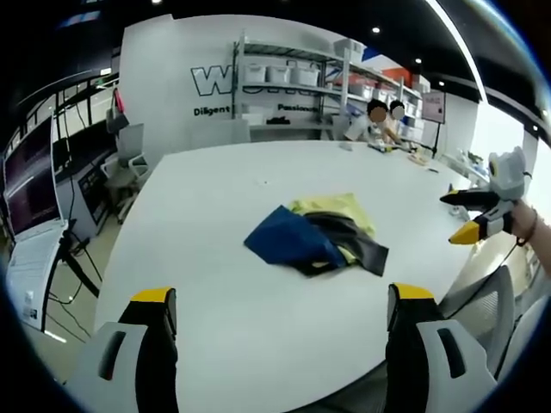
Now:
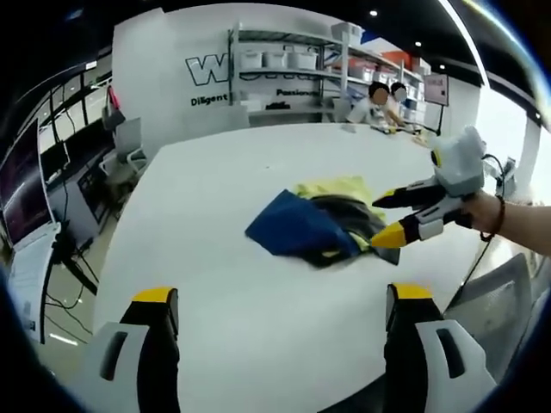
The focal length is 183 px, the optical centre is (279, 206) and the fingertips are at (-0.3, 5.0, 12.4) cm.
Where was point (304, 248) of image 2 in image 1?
[296, 258]
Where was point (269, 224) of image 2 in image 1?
[265, 236]
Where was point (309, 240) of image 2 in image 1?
[301, 252]
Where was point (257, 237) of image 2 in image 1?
[254, 247]
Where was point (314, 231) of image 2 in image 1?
[306, 244]
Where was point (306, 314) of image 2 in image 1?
[296, 317]
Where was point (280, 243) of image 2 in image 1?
[274, 254]
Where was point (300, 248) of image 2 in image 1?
[292, 258]
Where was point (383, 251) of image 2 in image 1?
[368, 264]
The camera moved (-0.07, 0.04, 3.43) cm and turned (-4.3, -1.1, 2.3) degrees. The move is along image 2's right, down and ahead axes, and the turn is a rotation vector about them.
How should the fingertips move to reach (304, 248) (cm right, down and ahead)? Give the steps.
In image 1: (296, 258)
Lens distortion: small
With the camera's turn undone = (296, 258) rotated by (4.3, 1.1, -2.3) degrees = (301, 243)
Disparity in y = 243 - 248 = -5 px, too small to triangulate
Estimated depth ≈ 28.8 cm
Right of the camera = (x - centre x) * depth / focal length = (304 - 279) * 28.8 / 183 = 3.9 cm
Down from the camera = (y - centre y) * depth / focal length = (248 - 206) * 28.8 / 183 = 6.6 cm
Offset = (right, down, depth) - fingertips = (3.9, 6.6, 28.8) - (-0.3, 5.0, 12.4) = (4.2, 1.6, 16.4) cm
Is that point where the fingertips would close? no
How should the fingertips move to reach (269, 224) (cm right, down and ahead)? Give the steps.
In image 1: (265, 236)
Lens distortion: small
With the camera's turn undone = (265, 236) rotated by (4.3, 1.1, -2.3) degrees = (270, 222)
Disparity in y = 222 - 224 = -2 px, too small to triangulate
Estimated depth ≈ 33.0 cm
Right of the camera ≈ -1.9 cm
Down from the camera ≈ 3.1 cm
Offset = (right, down, depth) - fingertips = (-1.9, 3.1, 33.0) - (-0.3, 5.0, 12.4) = (-1.6, -1.9, 20.6) cm
Is that point where the fingertips would close? no
